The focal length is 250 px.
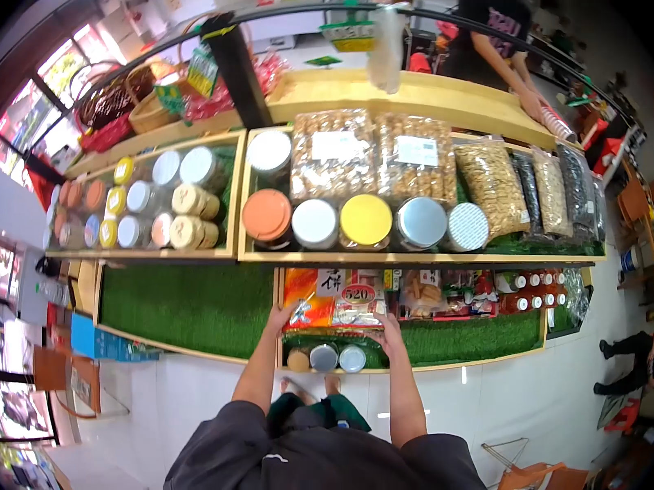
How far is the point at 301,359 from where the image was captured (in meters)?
0.740

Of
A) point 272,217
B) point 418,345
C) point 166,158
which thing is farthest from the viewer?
point 418,345

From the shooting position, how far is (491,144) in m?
0.488

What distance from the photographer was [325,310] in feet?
2.368

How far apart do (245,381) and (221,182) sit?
1.526 ft

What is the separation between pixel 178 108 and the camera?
55.2 cm

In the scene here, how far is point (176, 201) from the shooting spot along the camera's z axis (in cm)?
45.1

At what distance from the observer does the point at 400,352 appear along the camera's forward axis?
0.568 metres

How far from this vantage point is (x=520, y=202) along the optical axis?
46.4 centimetres

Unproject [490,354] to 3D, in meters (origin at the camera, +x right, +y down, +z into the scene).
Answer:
(0.697, 0.451, 0.826)

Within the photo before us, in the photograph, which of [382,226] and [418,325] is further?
[418,325]

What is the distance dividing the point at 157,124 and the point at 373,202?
78.2 cm

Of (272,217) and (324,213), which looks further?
(272,217)

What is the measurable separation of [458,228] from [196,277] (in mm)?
987

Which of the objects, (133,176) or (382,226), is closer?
(382,226)

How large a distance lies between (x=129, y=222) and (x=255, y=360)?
0.430 meters

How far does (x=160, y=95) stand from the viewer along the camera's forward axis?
0.513 m

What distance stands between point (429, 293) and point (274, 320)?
489 millimetres

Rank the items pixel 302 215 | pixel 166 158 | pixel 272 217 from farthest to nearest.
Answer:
pixel 166 158 → pixel 272 217 → pixel 302 215

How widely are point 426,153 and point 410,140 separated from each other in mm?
42

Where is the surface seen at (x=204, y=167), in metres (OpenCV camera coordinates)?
(-0.279, -0.179, 0.506)

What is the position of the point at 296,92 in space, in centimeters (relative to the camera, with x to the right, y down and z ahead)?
(-9.9, -52.1, 73.7)

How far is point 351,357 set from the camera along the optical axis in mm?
754
